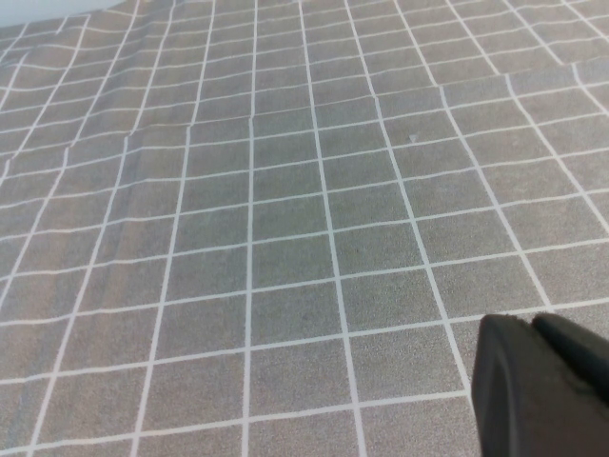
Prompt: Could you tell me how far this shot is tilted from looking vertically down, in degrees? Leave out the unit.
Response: 49

